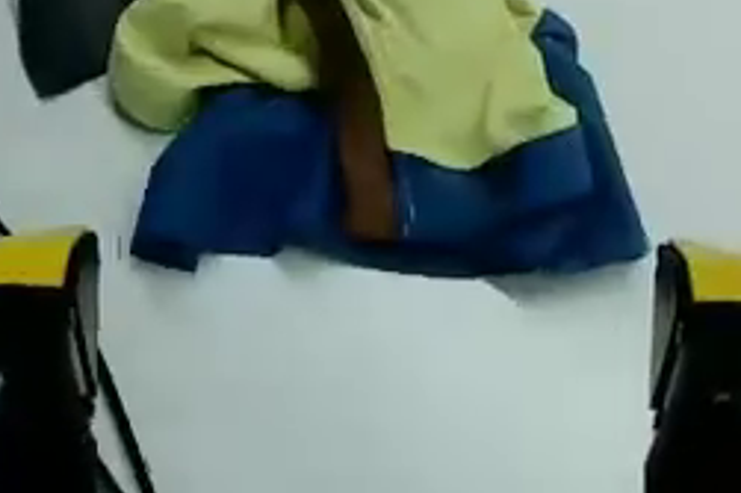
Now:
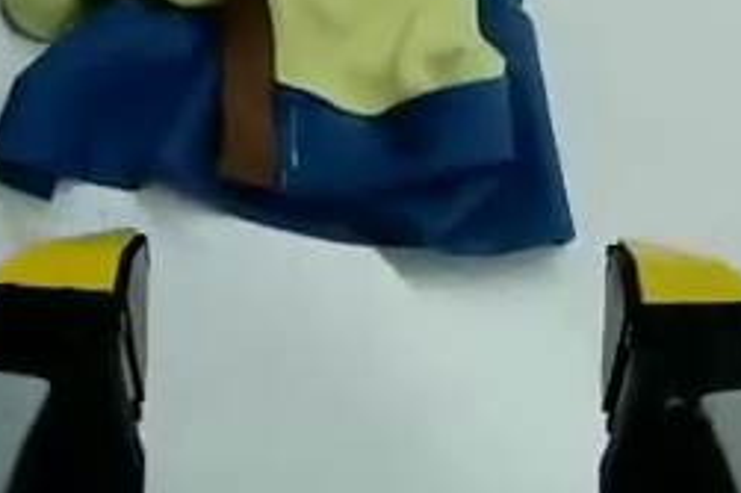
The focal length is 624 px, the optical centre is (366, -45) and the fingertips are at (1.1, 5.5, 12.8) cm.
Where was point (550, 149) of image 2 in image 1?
[621, 181]
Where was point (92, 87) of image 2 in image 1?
[224, 169]
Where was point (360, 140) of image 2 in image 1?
[463, 191]
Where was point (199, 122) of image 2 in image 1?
[324, 190]
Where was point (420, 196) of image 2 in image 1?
[518, 232]
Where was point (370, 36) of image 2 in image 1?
[458, 102]
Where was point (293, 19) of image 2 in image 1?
[395, 93]
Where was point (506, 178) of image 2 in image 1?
[585, 210]
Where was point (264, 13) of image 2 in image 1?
[371, 91]
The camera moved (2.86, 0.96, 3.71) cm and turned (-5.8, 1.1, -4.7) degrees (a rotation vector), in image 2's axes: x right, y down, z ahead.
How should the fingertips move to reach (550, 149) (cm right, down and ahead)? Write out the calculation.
Match in image 1: (621, 181)
Lens distortion: too large to triangulate
Estimated depth ~ 19.7 cm
Right of the camera ~ 6.2 cm
Down from the camera ~ 6.5 cm
From the fingertips = (right, down, depth) - fingertips = (6.2, 6.5, 19.7) - (1.1, 5.5, 12.8) = (5.1, 1.0, 6.9) cm
Between the fingers? no
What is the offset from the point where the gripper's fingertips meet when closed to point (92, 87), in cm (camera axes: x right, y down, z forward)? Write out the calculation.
Match in image 1: (224, 169)
Lens distortion: too large to triangulate
Estimated depth ~ 19.6 cm
Right of the camera ~ -9.4 cm
Down from the camera ~ 4.5 cm
From the fingertips = (right, down, depth) - fingertips = (-9.4, 4.5, 19.6) - (1.1, 5.5, 12.8) = (-10.5, -1.0, 6.8) cm
Between the fingers? no
